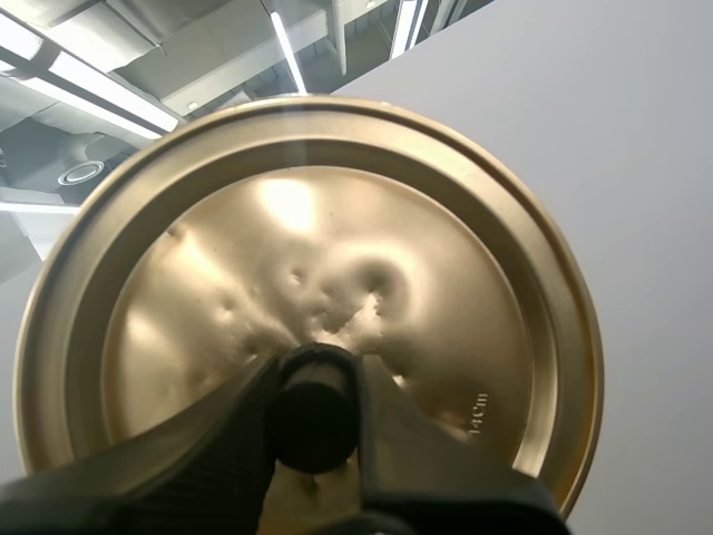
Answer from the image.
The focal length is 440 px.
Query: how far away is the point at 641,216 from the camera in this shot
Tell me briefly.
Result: Measured from the camera, the point at 641,216 is 31.7 cm away.
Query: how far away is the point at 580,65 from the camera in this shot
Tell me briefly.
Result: Measured from the camera, the point at 580,65 is 30.7 cm away.
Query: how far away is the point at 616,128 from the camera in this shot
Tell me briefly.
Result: Measured from the camera, the point at 616,128 is 31.3 cm away.
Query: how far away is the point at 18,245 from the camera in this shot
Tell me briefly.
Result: Measured from the camera, the point at 18,245 is 196.6 cm away.
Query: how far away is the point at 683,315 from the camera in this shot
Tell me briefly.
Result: Measured from the camera, the point at 683,315 is 31.3 cm away.
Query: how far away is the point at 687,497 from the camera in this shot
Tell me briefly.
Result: Measured from the camera, the point at 687,497 is 31.8 cm away.
